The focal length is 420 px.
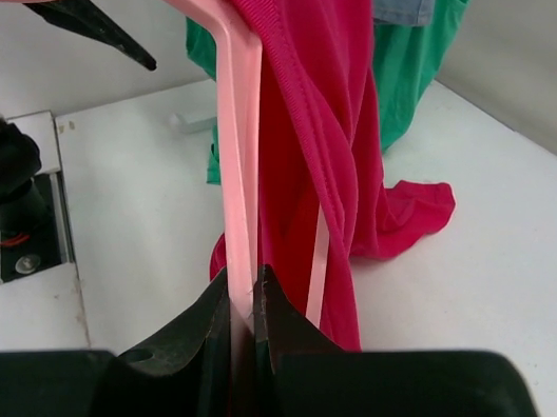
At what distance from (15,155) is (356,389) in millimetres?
548

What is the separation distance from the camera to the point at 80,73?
2.453ft

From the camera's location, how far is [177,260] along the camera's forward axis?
20.29 inches

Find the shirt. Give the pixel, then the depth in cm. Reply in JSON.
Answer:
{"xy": [320, 123], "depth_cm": 17.4}

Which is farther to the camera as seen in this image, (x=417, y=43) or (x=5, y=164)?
(x=417, y=43)

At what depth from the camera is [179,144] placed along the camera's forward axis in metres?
0.686

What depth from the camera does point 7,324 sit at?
17.76 inches

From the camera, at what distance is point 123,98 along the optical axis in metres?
0.814

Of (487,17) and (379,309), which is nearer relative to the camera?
(379,309)

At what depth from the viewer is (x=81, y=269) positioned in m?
0.507

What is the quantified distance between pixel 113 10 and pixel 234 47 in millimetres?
691

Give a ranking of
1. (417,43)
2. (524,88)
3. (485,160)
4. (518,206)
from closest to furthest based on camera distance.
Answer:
(417,43) → (518,206) → (485,160) → (524,88)

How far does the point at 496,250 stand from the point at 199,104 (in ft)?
1.787

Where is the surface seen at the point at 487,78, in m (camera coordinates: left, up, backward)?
(-0.374, 0.233, -0.760)

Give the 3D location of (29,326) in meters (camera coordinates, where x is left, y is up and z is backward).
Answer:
(0.279, -0.133, -0.449)

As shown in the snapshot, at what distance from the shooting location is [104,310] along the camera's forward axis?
46.5 centimetres

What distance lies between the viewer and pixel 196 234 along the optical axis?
21.53 inches

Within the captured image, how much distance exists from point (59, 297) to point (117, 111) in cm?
40.9
